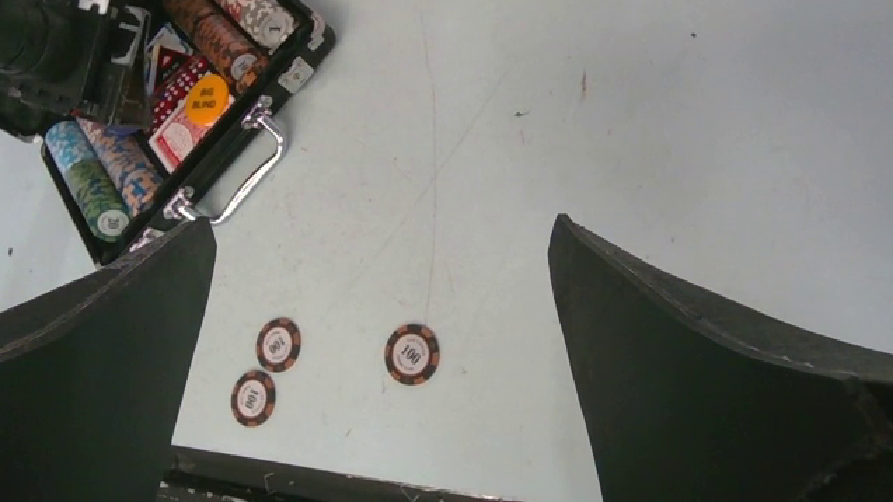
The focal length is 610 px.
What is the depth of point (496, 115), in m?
0.446
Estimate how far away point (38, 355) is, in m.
0.073
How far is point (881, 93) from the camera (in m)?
0.340
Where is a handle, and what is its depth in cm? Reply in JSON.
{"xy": [258, 121], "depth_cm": 51.5}
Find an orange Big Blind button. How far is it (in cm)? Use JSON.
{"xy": [208, 96], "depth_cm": 55.2}
